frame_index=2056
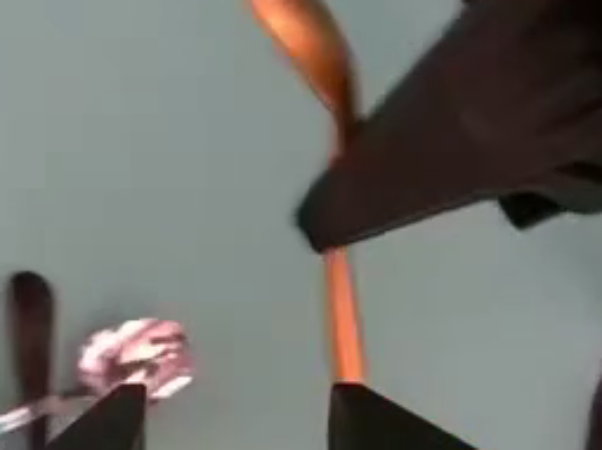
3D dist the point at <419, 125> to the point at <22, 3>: 262 mm
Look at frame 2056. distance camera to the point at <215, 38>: 439 mm
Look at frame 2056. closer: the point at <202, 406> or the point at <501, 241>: the point at <202, 406>
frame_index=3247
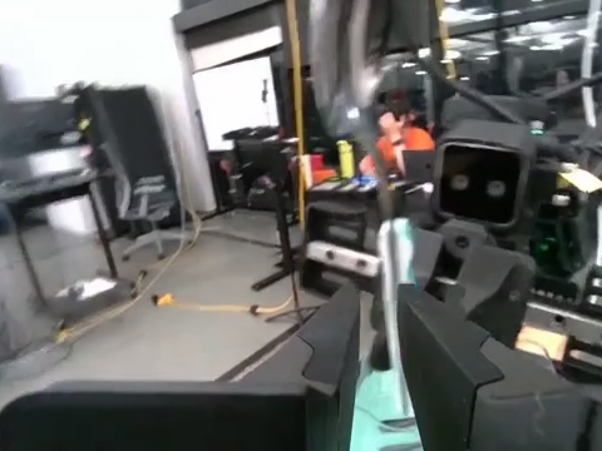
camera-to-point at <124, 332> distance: 2634 mm
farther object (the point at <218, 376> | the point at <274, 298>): the point at <274, 298>
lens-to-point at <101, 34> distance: 3665 mm
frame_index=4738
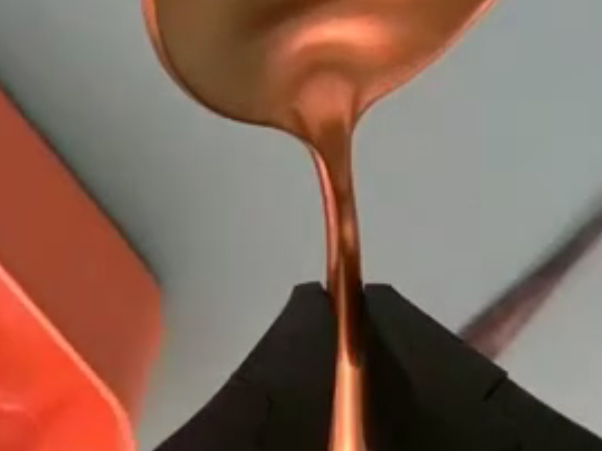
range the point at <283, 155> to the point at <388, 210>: 43 mm
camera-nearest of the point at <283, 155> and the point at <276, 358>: the point at <276, 358>
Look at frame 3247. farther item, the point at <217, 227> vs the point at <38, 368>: the point at <217, 227>
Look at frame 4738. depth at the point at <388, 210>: 262 mm
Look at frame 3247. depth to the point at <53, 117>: 2525 mm
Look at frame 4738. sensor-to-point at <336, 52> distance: 108 mm
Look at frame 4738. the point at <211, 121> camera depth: 255 mm
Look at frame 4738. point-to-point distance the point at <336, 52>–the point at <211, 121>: 152 mm
